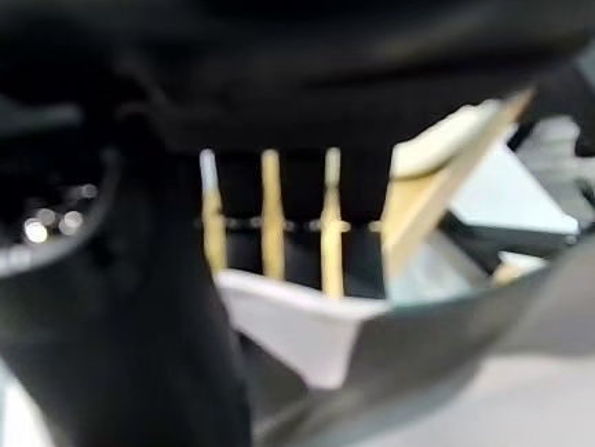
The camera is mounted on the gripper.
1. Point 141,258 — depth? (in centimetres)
6.0 cm
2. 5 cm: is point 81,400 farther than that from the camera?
Yep
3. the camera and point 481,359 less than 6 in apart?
Yep
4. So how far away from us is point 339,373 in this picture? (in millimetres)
94 mm
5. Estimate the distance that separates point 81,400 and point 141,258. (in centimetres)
2.7 cm
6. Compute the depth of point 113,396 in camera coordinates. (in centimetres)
6.6 cm
